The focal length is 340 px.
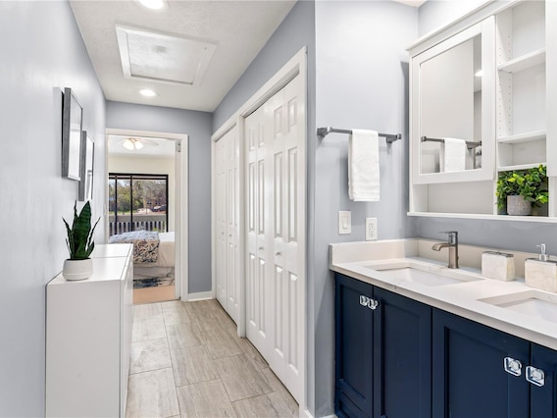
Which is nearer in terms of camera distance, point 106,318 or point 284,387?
point 106,318

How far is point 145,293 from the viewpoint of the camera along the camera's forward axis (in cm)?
473

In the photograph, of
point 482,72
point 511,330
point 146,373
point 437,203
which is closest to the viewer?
point 511,330

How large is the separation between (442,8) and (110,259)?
2500 millimetres

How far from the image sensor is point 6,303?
1114 millimetres

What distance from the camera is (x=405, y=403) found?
1.38 metres

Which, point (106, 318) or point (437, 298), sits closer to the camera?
point (437, 298)

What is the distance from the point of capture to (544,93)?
139 cm

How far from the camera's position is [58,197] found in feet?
5.94

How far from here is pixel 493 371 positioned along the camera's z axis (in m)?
1.03

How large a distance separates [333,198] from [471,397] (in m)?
1.07

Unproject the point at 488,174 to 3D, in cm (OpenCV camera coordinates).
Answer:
(98, -16, 156)

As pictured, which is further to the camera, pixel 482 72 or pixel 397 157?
pixel 397 157

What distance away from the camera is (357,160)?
1803mm

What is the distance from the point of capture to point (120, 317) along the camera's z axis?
164 cm

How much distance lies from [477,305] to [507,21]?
4.25ft

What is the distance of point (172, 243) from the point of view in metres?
5.80

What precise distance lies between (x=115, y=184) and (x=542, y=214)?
9.01 metres

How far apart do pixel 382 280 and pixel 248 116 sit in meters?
2.09

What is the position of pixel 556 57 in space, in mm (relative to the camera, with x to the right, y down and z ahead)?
(1064, -580, 1277)

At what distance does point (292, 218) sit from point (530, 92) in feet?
4.40

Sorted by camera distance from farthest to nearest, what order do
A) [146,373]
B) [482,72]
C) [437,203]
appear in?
[146,373], [437,203], [482,72]

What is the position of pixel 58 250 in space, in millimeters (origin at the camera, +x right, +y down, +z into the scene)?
(-1171, 222, 1847)
